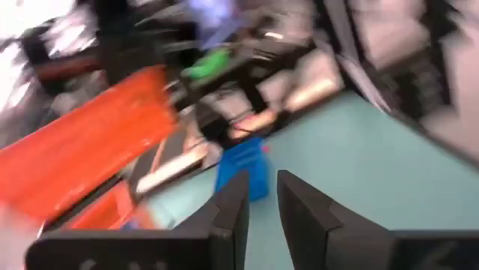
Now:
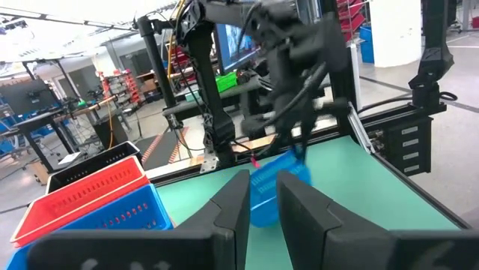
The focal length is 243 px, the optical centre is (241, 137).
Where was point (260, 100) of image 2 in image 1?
[255, 72]
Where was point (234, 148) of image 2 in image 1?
[235, 133]
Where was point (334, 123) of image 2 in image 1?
[336, 78]
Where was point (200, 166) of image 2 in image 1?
[203, 160]
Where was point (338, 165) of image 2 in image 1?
[348, 127]
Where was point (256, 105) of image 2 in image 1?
[250, 78]
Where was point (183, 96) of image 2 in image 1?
[173, 89]
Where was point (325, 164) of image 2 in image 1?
[334, 130]
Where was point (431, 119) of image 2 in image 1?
[448, 44]
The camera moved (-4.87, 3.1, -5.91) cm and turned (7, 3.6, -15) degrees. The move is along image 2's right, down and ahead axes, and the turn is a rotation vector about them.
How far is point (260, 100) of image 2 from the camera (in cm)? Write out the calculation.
Match in image 1: (255, 72)
Lens distortion: small
With the camera's turn undone = (255, 72) rotated by (-7, -3.6, 15) degrees = (252, 106)
Shift in x = 252 - 260 = -8 px, too small to triangulate
Depth by eye ≈ 110.3 cm
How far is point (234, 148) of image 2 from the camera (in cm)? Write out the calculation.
Match in image 1: (235, 133)
Lens distortion: small
With the camera's turn undone = (235, 133) rotated by (-7, -3.6, 15) degrees = (217, 159)
Shift in x = 217 - 234 = -17 px
Pixels from centre = 217 - 241 = -24 px
Depth = (focal length · move right - pixels from centre · move ahead) / shift = (243 · (-4.87) - (-24) · (-5.91)) / (-17) = (-1183.41 - 141.84) / (-17) = -1325.25 / (-17) = 78.0 cm
